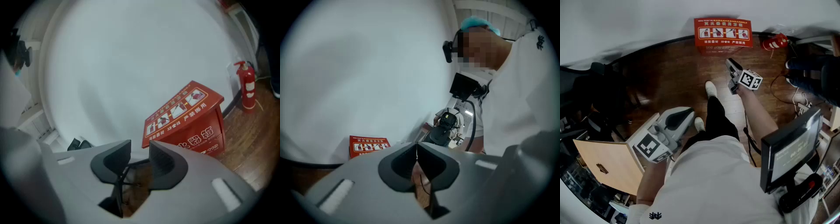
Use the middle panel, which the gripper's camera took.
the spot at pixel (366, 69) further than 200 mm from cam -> Yep
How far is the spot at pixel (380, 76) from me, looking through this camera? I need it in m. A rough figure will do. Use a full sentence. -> Seen from the camera, the spot at pixel (380, 76) lies at a depth of 0.39 m.
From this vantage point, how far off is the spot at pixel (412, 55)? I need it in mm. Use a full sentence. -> From where the picture was taken, the spot at pixel (412, 55) is about 479 mm away.
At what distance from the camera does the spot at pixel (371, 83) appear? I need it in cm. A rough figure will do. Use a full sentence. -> From the lens, the spot at pixel (371, 83) is about 37 cm away.
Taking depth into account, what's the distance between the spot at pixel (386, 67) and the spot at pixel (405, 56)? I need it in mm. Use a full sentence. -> As the crow flies, the spot at pixel (386, 67) to the spot at pixel (405, 56) is 195 mm.
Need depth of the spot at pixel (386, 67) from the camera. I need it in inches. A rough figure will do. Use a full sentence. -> The range from the camera to the spot at pixel (386, 67) is 16 in.
